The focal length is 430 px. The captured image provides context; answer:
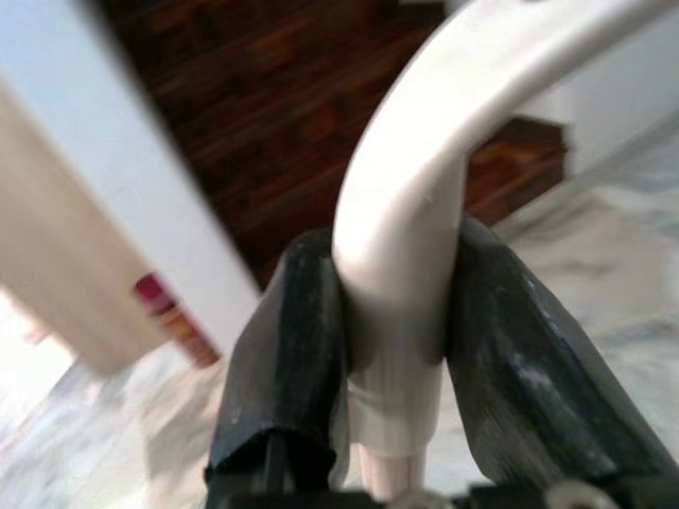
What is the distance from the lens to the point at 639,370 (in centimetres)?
79.6

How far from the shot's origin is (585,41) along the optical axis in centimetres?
8.6

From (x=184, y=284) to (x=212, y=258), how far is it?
0.079 meters

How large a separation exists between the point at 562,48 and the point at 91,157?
822 millimetres

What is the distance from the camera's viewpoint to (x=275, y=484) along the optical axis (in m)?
0.090

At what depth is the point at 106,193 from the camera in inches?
30.14

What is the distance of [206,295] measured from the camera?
2.904ft

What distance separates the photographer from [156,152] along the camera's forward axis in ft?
2.526

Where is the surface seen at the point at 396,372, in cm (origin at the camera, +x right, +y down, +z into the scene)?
(1.1, 2.4, 8.3)

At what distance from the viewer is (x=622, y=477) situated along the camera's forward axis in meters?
0.080

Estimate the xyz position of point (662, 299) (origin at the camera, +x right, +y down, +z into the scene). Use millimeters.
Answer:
(669, 110, 894)

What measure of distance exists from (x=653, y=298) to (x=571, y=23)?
103.4 centimetres

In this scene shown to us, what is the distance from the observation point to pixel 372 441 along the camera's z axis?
0.101 m

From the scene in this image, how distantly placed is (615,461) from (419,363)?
42 mm

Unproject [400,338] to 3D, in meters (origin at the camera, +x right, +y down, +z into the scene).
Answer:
(0.011, 0.016, 0.076)

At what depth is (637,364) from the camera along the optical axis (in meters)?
0.807

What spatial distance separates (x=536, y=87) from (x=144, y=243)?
82.6 cm
